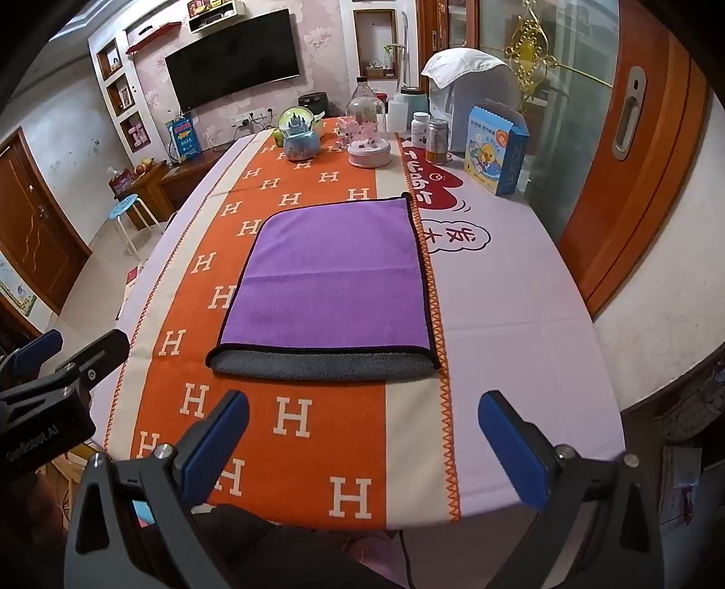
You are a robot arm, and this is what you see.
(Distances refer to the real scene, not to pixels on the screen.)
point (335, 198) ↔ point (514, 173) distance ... 0.388 m
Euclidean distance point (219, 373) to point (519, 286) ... 0.457 m
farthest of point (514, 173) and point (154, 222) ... point (154, 222)
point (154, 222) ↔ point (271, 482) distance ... 2.742 m
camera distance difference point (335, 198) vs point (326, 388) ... 0.219 m
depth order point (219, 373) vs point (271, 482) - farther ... point (219, 373)
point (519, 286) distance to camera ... 0.380 m
